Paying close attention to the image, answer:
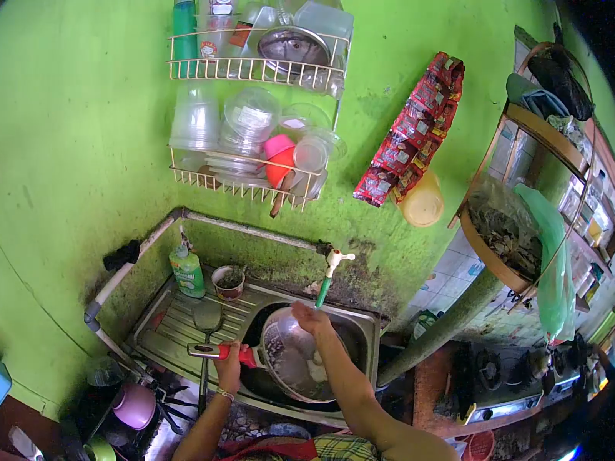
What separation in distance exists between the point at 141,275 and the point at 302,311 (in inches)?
19.15

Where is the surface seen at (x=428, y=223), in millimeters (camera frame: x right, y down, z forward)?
(259, -17, 454)

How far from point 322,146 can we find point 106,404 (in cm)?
76.5

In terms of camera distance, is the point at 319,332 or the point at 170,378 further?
the point at 170,378

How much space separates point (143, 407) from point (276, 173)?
24.36 inches

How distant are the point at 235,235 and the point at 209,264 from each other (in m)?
0.237

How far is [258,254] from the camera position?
2.399ft

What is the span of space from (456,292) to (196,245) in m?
1.012

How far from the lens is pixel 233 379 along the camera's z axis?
397 mm

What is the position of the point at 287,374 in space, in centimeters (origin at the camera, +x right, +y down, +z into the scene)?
(-4.9, 44.0, 62.6)

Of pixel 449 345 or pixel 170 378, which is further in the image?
pixel 449 345

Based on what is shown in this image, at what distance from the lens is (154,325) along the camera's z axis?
0.579m

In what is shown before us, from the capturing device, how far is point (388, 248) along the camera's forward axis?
24.28 inches

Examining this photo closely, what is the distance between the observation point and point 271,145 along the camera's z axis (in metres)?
0.447

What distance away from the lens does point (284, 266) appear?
733mm

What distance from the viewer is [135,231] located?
1.632 ft

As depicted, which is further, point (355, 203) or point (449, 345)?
point (449, 345)

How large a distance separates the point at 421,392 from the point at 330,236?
785 millimetres

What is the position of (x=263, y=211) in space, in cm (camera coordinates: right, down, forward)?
(-11.8, -5.2, 62.5)

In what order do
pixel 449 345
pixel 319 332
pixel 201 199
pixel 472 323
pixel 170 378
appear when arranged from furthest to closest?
pixel 449 345 → pixel 472 323 → pixel 170 378 → pixel 201 199 → pixel 319 332

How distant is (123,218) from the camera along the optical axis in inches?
17.45

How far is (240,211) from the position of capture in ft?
2.095

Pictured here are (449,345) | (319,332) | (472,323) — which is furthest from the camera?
(449,345)
